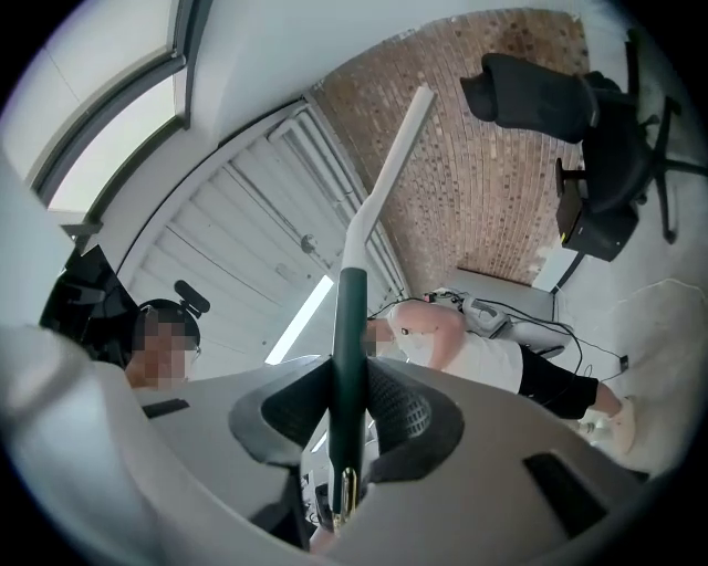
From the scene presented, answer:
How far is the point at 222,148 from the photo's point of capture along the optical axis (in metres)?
0.959

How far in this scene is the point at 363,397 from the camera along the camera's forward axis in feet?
0.302

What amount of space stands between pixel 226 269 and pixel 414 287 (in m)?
3.466

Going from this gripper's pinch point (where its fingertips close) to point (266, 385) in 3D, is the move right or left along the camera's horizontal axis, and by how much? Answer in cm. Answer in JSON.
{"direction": "left", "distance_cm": 3.0}

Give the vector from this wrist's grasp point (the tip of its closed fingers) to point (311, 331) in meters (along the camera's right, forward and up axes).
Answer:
(-0.582, 2.302, -0.752)

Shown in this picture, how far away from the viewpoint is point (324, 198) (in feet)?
6.678

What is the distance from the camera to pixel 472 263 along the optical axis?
198.2 cm

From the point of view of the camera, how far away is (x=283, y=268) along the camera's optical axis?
188.6 centimetres

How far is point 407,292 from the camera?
376.3cm

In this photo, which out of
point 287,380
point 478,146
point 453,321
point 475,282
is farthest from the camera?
point 475,282

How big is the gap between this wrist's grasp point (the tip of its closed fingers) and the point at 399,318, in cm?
62.8

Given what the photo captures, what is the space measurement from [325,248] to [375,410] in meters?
2.275

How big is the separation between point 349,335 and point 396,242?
2724mm

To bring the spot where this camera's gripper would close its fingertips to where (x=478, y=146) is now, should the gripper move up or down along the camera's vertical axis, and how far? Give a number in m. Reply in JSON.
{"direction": "up", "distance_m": 1.082}

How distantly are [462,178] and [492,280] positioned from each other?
146.3 cm

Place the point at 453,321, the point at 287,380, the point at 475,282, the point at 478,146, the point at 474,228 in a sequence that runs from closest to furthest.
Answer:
the point at 287,380
the point at 453,321
the point at 478,146
the point at 474,228
the point at 475,282

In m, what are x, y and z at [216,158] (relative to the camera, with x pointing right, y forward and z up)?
(-1.080, 0.953, 0.958)

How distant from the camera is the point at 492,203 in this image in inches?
48.01

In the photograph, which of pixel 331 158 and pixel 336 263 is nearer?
pixel 331 158

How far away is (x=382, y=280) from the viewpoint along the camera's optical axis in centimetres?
322.0

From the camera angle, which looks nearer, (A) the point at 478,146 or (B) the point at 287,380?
(B) the point at 287,380

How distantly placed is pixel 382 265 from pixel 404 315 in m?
2.092

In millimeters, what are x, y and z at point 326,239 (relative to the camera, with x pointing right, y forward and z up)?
(-326, 2246, 525)

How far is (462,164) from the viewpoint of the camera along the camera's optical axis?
1.116m

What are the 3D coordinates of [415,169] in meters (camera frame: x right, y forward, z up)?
(0.644, 1.436, 1.075)

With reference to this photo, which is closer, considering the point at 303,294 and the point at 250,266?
the point at 250,266

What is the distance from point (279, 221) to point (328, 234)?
2.345ft
